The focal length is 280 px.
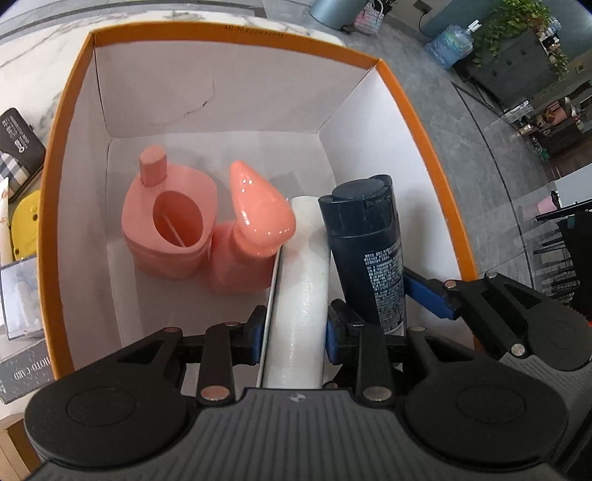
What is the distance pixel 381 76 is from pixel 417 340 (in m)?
0.198

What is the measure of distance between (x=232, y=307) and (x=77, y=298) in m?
0.117

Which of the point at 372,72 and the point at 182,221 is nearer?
the point at 182,221

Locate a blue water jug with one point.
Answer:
[449, 40]

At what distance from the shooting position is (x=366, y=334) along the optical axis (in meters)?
0.091

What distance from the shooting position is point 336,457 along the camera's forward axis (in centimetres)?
4.1

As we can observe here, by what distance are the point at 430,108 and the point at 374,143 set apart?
4.801 feet

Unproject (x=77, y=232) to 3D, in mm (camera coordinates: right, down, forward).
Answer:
(-107, -7, 103)

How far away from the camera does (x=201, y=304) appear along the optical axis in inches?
7.39

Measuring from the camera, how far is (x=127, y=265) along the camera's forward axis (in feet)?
0.561

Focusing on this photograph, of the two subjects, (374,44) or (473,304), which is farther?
(374,44)

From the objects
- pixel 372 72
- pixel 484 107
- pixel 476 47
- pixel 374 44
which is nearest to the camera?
pixel 372 72

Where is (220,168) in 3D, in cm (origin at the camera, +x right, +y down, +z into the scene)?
(-6.4, -6.7, 22.0)

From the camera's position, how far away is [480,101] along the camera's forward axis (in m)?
1.886

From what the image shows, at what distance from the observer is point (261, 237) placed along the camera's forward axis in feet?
0.390

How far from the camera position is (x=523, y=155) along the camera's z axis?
215.0 centimetres

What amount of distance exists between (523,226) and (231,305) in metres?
2.188

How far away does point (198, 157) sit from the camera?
0.213 m
